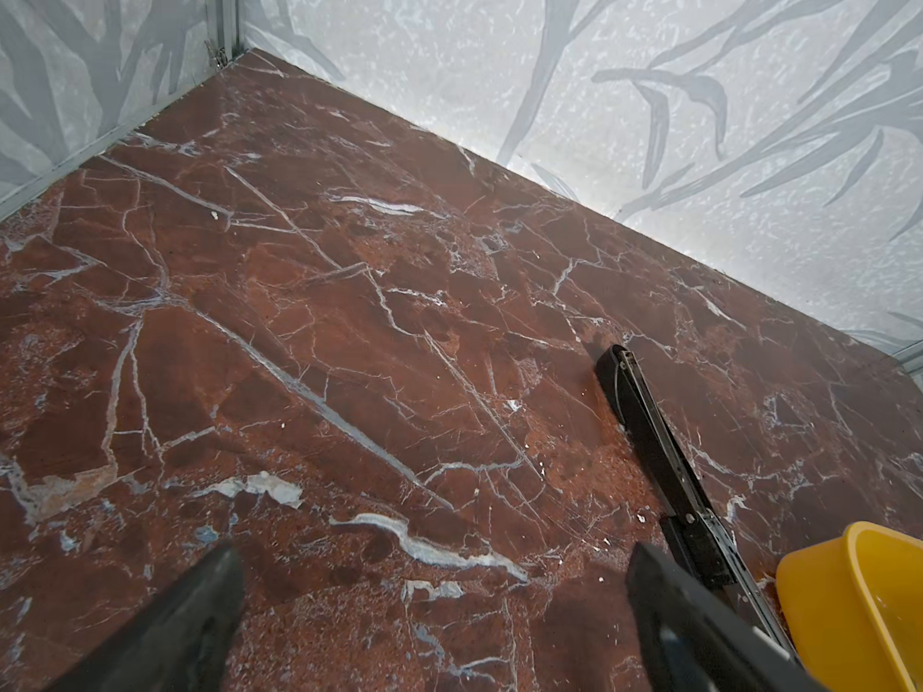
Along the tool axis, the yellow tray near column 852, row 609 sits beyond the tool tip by 0.089 metres.
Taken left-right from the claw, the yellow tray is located 0.274 metres to the right.
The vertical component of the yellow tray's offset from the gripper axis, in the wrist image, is 0.170 metres down.
